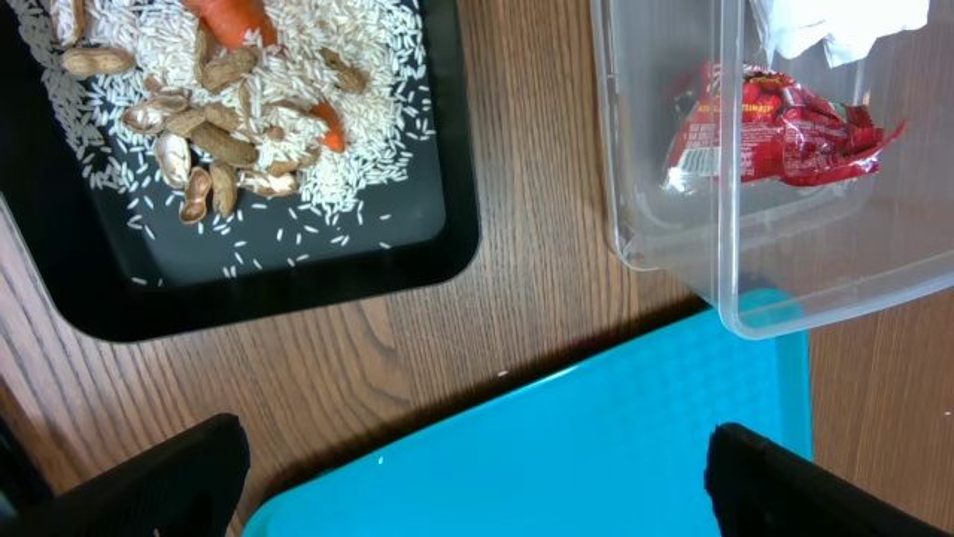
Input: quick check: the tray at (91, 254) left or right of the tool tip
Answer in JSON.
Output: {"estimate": "left"}
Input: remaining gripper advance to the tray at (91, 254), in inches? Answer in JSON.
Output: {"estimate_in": 5.3}
